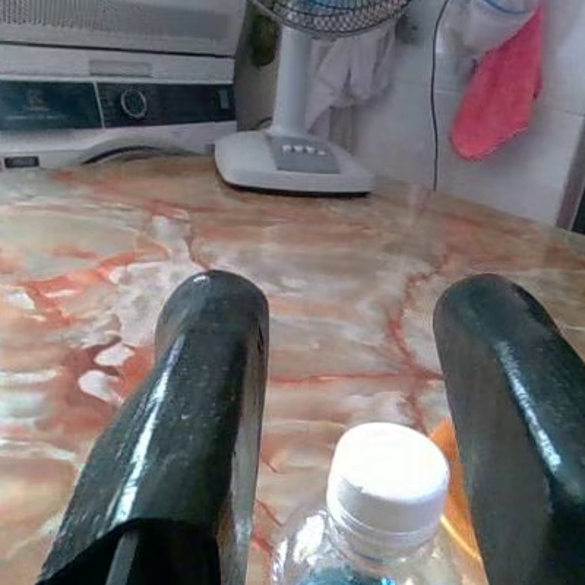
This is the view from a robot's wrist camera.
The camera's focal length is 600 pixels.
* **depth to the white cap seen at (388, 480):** 146 mm
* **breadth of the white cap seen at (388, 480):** 29 mm
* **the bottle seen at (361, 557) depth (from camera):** 150 mm
